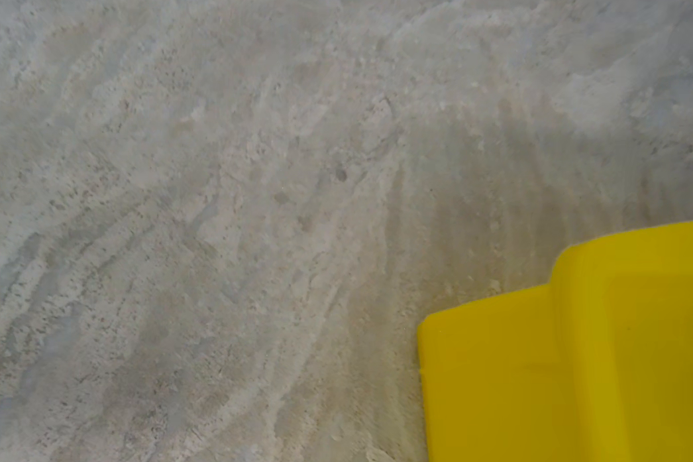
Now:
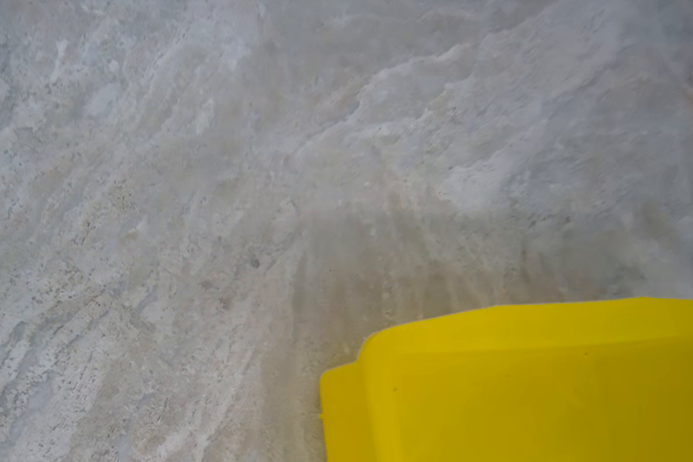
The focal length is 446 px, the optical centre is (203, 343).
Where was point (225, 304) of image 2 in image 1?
[304, 225]
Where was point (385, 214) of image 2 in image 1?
[495, 125]
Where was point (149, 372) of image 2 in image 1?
[208, 309]
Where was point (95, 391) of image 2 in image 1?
[137, 332]
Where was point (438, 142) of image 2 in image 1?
[555, 42]
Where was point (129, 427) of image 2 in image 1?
[182, 380]
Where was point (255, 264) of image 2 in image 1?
[341, 176]
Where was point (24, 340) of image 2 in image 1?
[40, 259]
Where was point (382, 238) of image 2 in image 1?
[491, 154]
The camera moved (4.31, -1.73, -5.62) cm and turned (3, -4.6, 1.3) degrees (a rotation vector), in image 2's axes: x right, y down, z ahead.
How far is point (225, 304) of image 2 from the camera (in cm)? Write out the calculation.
Same point in image 1: (304, 225)
Lens distortion: small, but non-square pixels can throw off triangulation
Depth by eye ≈ 23.5 cm
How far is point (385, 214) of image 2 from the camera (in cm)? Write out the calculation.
Same point in image 1: (495, 125)
Lens distortion: small, but non-square pixels can throw off triangulation
Depth by eye ≈ 25.1 cm
